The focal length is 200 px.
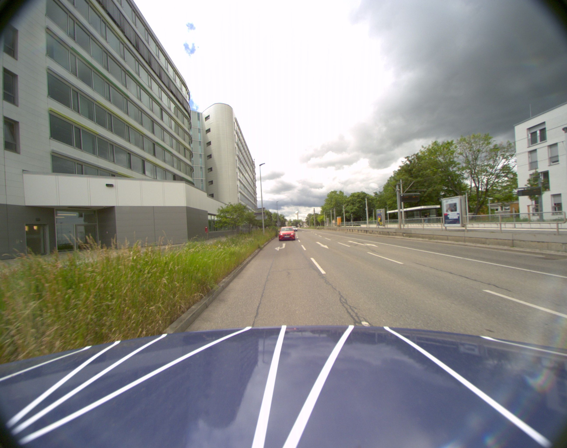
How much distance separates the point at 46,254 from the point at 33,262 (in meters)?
3.96

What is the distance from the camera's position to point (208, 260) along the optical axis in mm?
5711

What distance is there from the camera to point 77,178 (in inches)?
596

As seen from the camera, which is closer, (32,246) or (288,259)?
(288,259)

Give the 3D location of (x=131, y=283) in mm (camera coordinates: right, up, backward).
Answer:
(-2176, -810, -2831)

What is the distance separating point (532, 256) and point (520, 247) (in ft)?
2.38

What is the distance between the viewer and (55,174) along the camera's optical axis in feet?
51.1

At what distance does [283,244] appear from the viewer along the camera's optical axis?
700 inches

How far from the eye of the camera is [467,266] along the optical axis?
7.49 m

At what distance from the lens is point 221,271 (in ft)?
17.8

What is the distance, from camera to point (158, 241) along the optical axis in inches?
698

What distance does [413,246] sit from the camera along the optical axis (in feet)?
45.8

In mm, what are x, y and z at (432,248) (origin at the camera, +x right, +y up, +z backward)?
(9142, -1397, -12345)

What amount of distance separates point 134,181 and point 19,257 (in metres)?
8.54

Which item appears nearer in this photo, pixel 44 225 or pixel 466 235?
pixel 466 235

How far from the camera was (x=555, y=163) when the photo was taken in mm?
23845

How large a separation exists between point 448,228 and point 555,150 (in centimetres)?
2588

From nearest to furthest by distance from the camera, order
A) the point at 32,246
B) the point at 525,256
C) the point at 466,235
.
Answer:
the point at 525,256, the point at 466,235, the point at 32,246

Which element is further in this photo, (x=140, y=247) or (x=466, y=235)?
(x=140, y=247)

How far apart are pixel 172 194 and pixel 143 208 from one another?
2580 millimetres

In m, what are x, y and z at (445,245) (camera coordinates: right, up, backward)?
(10.18, -1.22, -12.64)

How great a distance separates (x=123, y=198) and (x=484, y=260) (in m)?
23.5

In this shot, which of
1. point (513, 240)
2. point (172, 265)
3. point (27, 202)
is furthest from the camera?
point (27, 202)
